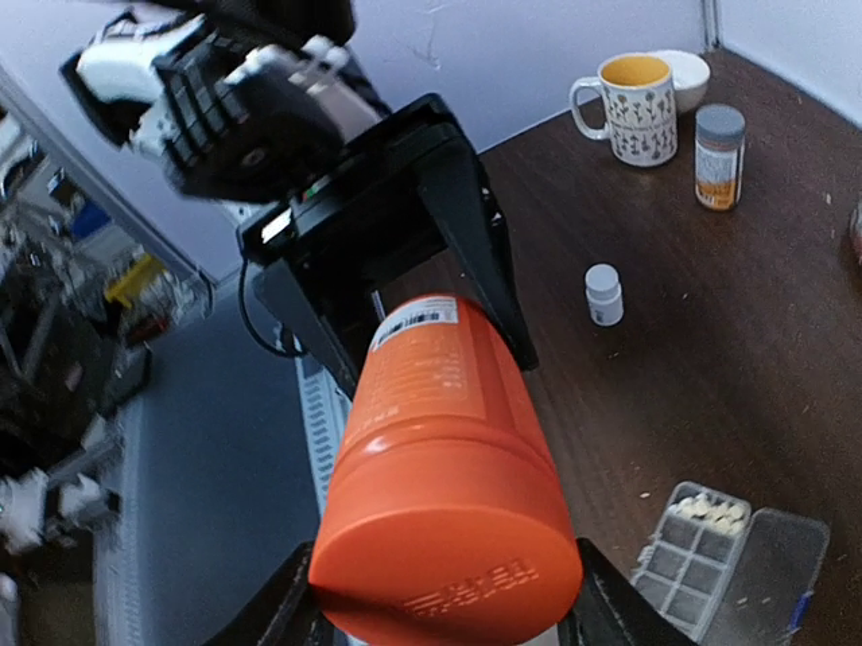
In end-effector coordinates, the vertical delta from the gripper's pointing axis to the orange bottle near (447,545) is 1.1 inches up.
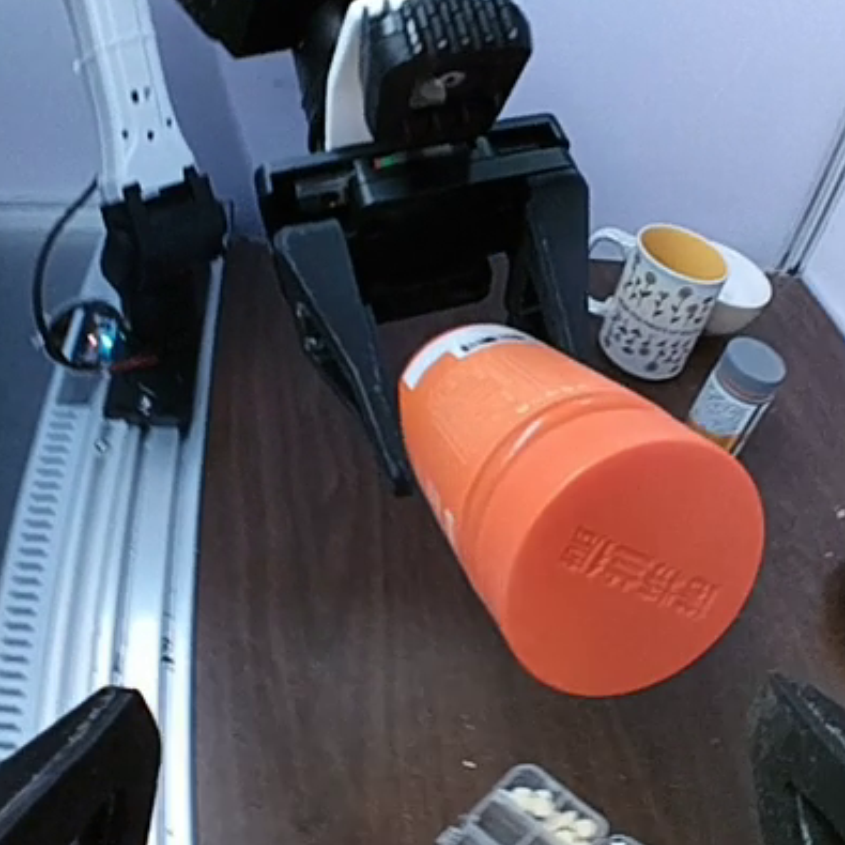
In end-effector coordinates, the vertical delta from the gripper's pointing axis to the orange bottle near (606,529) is 0.6 inches up.
